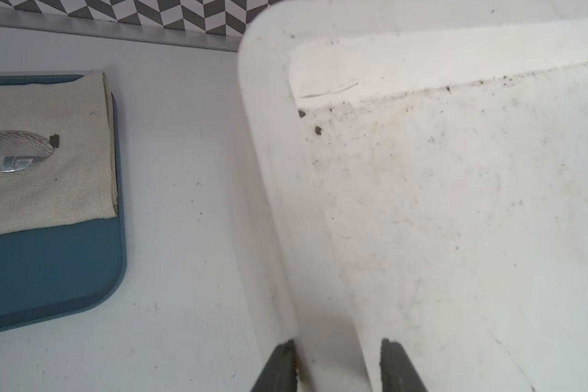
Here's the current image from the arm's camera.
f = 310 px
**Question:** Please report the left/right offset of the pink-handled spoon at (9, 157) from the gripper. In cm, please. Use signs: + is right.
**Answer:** -29.1

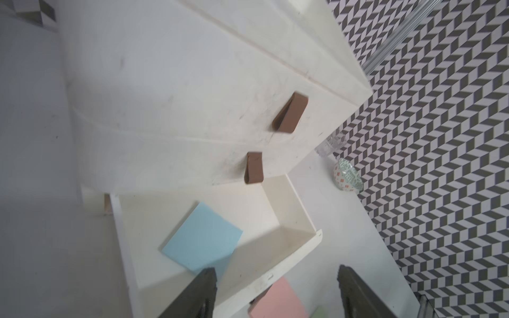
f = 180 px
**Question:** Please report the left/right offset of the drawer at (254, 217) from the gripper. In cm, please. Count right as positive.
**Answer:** -2.7

